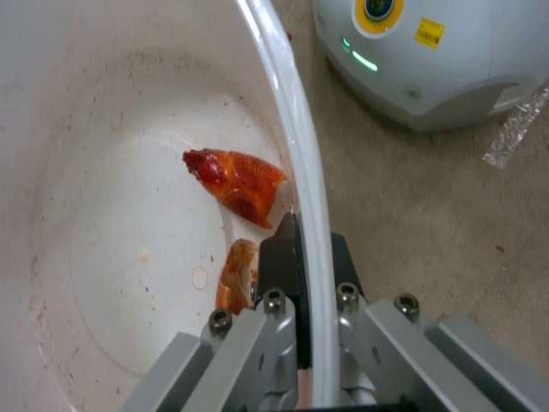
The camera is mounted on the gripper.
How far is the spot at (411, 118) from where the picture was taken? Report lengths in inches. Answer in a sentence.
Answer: Looking through the camera, the spot at (411, 118) is about 22.9 in away.
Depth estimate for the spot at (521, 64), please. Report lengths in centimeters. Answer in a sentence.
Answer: The depth of the spot at (521, 64) is 45.2 cm.
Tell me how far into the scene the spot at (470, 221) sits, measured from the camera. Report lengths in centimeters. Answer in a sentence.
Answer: The camera sees the spot at (470, 221) at a depth of 61.4 cm.
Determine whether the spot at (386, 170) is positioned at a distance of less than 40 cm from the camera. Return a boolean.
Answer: false
